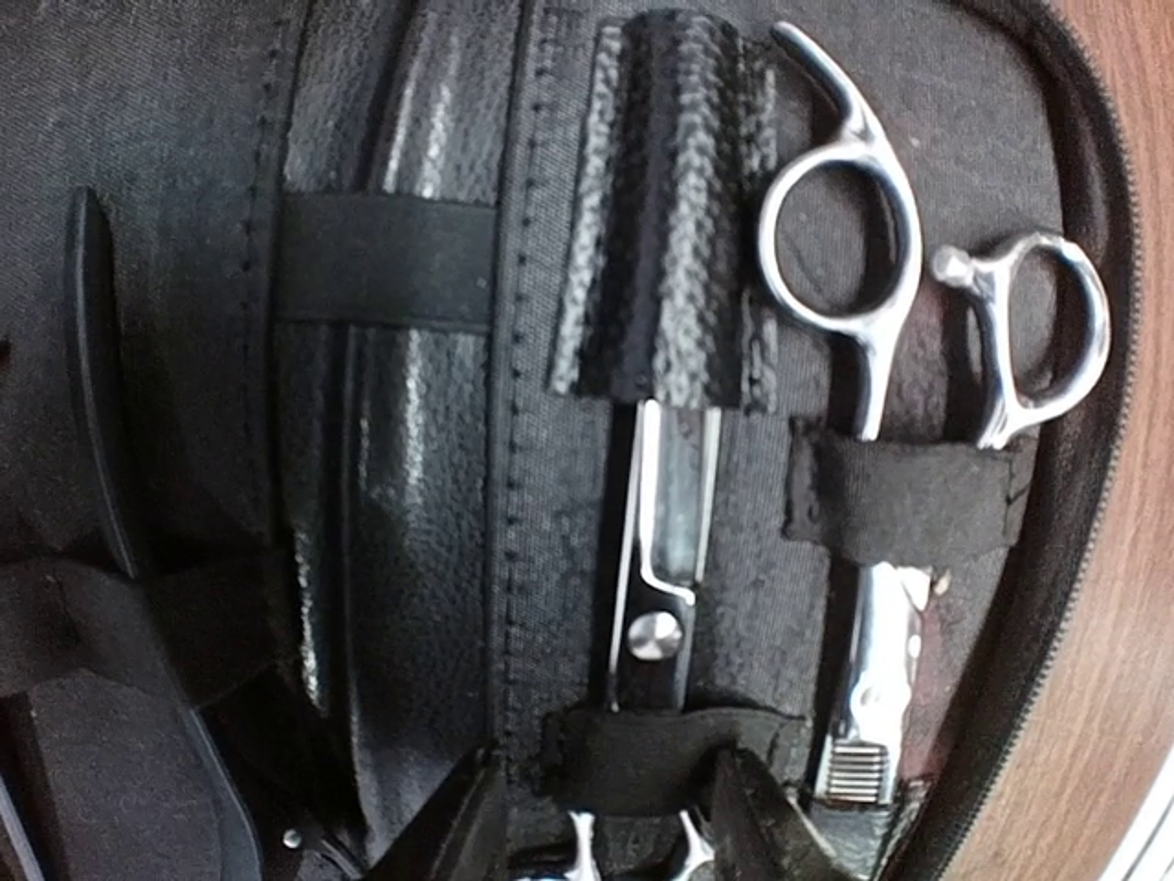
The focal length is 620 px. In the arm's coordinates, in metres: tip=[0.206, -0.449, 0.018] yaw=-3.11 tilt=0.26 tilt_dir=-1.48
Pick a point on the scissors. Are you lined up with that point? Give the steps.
Scissors: at (866, 729)
Spot straight below the gripper: (609, 778)
Offset right in the image ≈ 0.042 m
Offset up in the image ≈ 0.010 m
Image right, in the arm's axes = (cos(yaw), sin(yaw)) = (cos(-3.11), sin(-3.11)) = (-1.000, -0.032)
Image up, in the arm's axes = (-sin(yaw), cos(yaw)) = (0.032, -1.000)
Move = offset right × image right + offset up × image up = 0.042 × (-1.000, -0.032) + 0.010 × (0.032, -1.000) = (-0.042, -0.011) m
Target = tip + move = (0.206, -0.449) + (-0.042, -0.011) = (0.164, -0.460) m
Length of the move = √((-0.042)² + (-0.011)²) = 0.043 m
Lined up (within 0.02 m)? 0.043 ≥ 0.02, so no
